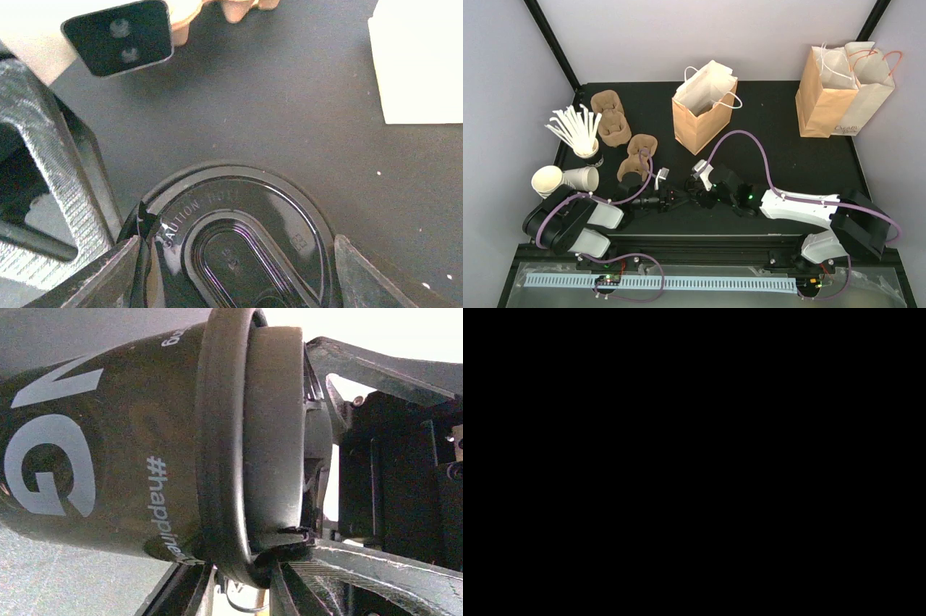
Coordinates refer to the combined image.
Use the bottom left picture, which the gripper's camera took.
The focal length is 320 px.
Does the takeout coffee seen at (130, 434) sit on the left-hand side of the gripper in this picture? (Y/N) Y
